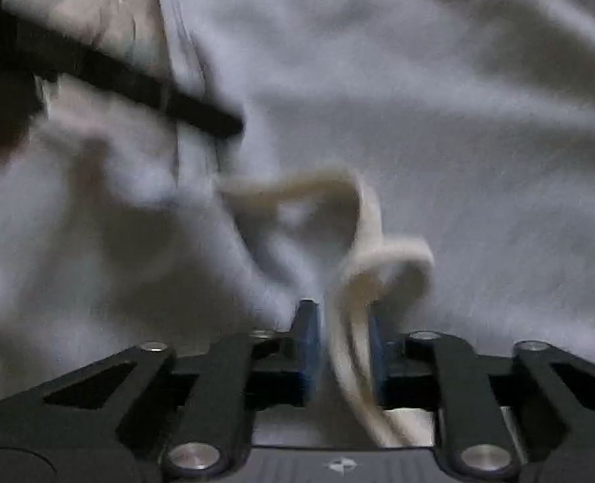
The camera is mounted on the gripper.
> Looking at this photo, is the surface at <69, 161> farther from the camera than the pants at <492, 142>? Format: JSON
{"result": true}
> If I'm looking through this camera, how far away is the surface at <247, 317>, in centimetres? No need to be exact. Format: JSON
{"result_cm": 21}
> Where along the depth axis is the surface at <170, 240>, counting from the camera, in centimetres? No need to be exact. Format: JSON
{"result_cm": 25}
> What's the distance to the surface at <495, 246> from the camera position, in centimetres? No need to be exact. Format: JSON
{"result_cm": 19}
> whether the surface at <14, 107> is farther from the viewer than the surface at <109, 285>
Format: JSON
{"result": false}
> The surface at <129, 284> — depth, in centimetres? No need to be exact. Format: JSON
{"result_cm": 26}
